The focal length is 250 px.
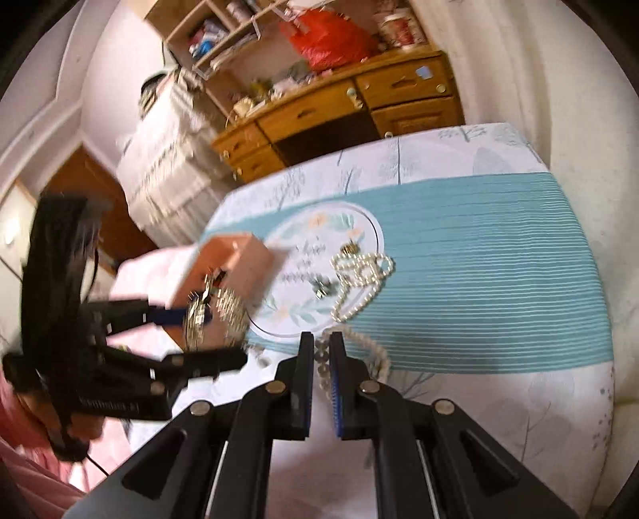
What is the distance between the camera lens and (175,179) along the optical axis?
1266mm

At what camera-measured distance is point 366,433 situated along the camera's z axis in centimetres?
6.1

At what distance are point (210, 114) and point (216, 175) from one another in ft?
1.31

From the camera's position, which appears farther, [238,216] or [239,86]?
[239,86]

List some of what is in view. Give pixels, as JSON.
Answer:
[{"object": "white bead bracelet", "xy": [376, 351]}]

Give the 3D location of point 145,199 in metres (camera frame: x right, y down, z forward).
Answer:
(-1.441, -0.618, 1.569)

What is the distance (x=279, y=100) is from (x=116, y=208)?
293.9cm

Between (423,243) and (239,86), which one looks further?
(239,86)

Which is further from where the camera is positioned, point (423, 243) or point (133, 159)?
point (133, 159)

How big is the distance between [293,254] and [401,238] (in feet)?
0.47

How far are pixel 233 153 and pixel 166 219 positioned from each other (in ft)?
3.24

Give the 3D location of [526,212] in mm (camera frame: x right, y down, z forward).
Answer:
(215, -64, 182)

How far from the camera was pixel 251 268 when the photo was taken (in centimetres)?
31.3

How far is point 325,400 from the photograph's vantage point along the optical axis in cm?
19.3

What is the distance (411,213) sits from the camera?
0.854ft

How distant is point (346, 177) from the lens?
0.36 meters

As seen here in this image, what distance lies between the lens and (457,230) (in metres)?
0.22

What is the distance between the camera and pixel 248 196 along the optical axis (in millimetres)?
513
